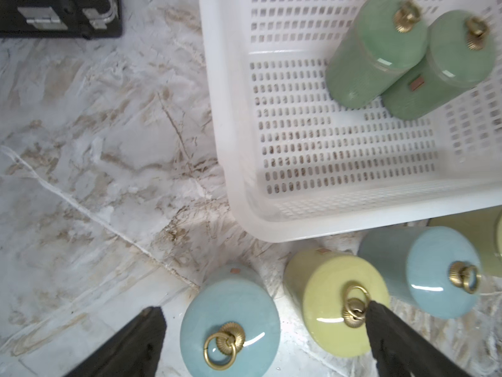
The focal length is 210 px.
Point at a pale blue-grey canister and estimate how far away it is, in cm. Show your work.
Pixel: (426, 262)
Endpoints: (405, 301), (440, 226)
Size in the image = √((440 - 405)² + (301 - 226)²) = 83 px
Physical size ≈ 7.5 cm
Distance from the camera = focal length × physical size / size in the image = 210 × 7.5 / 83 = 19.0 cm
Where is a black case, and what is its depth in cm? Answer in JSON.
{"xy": [102, 19], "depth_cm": 23.7}
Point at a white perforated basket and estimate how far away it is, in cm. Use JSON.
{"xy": [328, 169], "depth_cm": 28.2}
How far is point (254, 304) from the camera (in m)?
0.166
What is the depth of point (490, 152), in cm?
25.8
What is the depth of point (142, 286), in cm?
23.7
